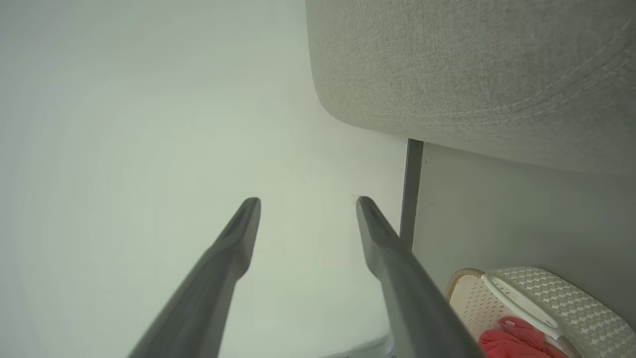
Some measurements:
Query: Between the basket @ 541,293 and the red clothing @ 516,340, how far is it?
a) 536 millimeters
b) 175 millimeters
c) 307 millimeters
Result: b)
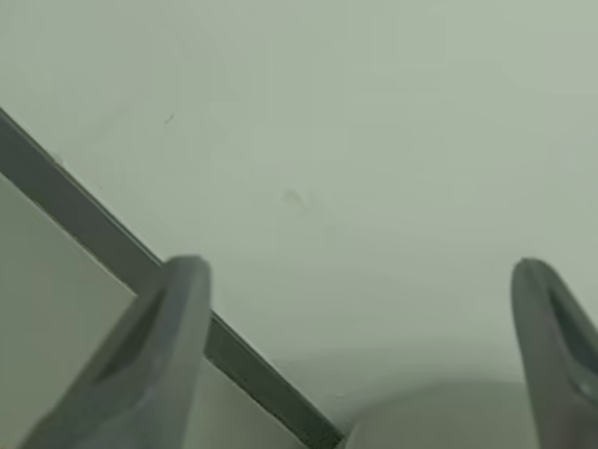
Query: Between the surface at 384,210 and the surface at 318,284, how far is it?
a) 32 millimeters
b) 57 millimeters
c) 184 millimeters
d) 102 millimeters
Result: d)
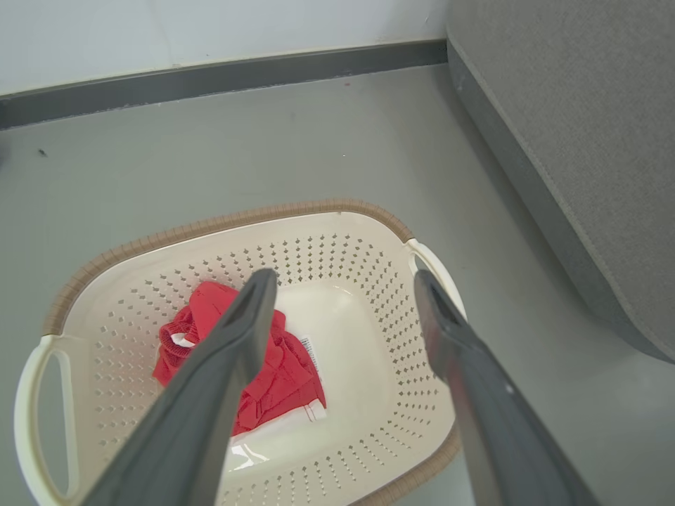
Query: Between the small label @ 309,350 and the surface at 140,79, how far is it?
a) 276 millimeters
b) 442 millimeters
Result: b)
